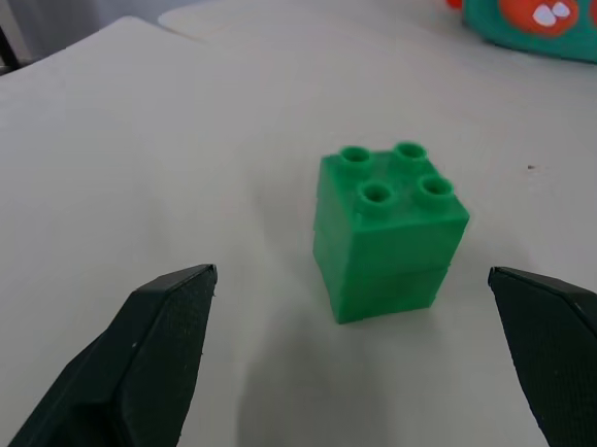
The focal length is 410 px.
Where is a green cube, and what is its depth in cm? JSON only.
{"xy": [388, 232], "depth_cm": 10.4}
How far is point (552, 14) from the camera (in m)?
0.277
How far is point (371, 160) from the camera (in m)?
0.118
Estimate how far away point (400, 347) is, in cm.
12.3
